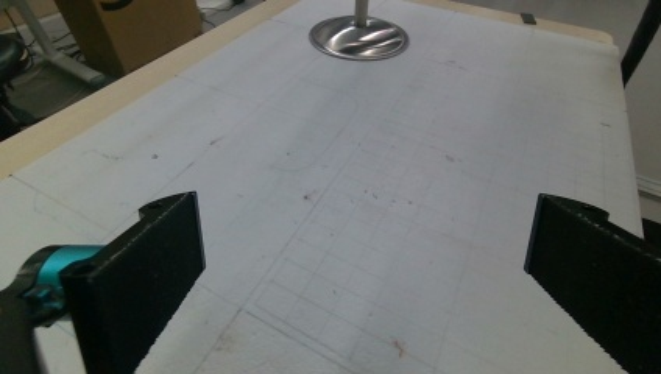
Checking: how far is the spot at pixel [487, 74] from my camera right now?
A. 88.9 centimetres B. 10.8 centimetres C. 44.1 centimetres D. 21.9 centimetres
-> C. 44.1 centimetres
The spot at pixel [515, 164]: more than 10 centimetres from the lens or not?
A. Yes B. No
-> A. Yes
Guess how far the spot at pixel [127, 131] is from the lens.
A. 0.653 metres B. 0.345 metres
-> B. 0.345 metres
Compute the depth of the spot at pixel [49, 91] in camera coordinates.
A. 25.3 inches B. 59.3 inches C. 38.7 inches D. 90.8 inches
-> B. 59.3 inches
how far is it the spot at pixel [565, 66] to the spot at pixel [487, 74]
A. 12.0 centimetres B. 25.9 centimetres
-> A. 12.0 centimetres
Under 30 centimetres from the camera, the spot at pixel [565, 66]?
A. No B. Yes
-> A. No
